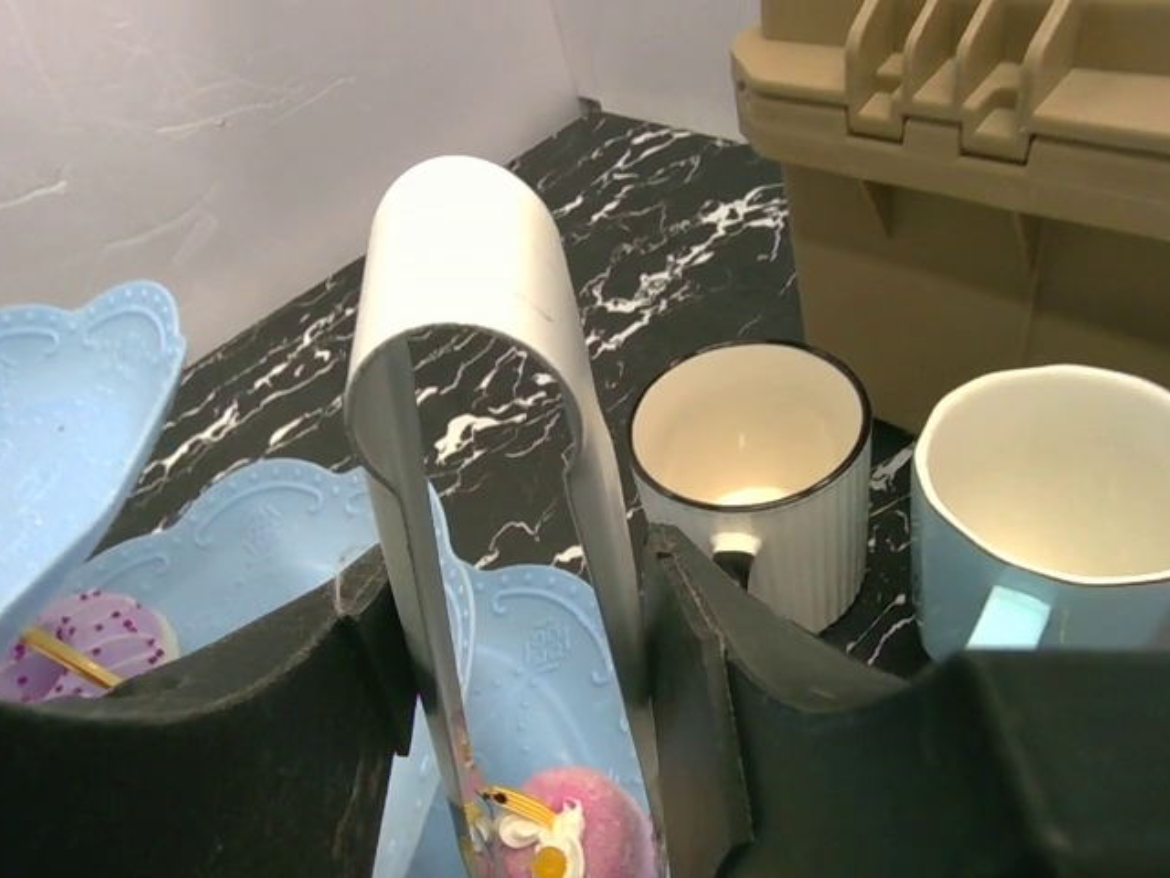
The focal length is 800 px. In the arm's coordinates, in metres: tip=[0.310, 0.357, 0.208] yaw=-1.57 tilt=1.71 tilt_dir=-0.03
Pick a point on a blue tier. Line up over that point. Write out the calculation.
Blue tier: pixel (532, 641)
Going straight down, the gripper lands: below the image
Offset right in the image ≈ -0.055 m
Offset up in the image ≈ 0.103 m
Image right, in the arm's axes = (cos(yaw), sin(yaw)) = (cos(-1.57), sin(-1.57)) = (0.001, -1.000)
Image up, in the arm's axes = (-sin(yaw), cos(yaw)) = (1.000, 0.001)
Move = offset right × image right + offset up × image up = -0.055 × (0.001, -1.000) + 0.103 × (1.000, 0.001) = (0.103, 0.055) m
Goal = tip + move = (0.310, 0.357) + (0.103, 0.055) = (0.413, 0.412) m
Length of the move = √(0.103² + 0.055²) = 0.117 m
Lined up before moving (within 0.02 m)? 0.117 ≥ 0.02, so no
